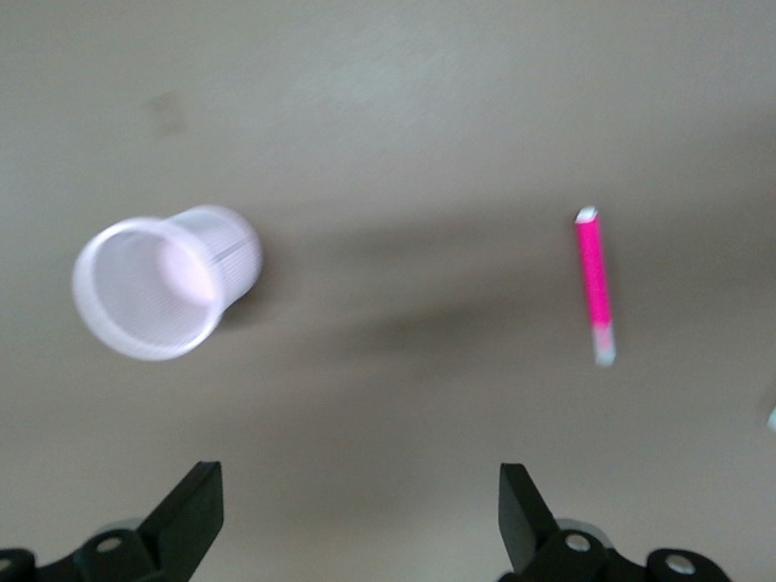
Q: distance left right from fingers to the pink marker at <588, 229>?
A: From here, 16.3 centimetres right.
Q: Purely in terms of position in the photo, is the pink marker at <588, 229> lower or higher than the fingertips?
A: The pink marker at <588, 229> is higher in the photo.
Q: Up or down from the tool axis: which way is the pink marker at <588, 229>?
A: Go up.
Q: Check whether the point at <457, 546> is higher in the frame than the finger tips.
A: No.
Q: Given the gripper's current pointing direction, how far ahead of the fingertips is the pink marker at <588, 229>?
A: Something like 21.0 centimetres.
